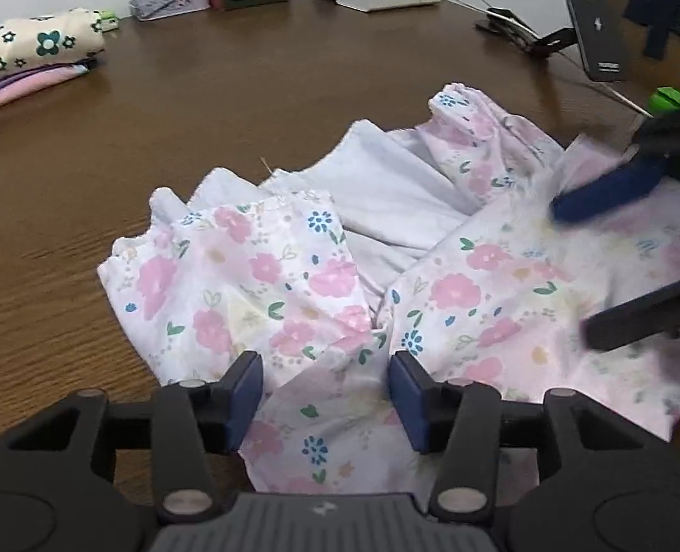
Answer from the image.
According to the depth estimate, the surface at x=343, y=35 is 17.4 inches from the camera.
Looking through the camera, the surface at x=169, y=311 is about 6.5 inches away.
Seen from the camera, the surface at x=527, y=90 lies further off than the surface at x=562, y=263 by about 6.4 inches.
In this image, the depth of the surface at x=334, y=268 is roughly 7.4 inches.
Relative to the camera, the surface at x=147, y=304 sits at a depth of 6.7 inches.
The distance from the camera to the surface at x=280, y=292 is 7.0 inches.
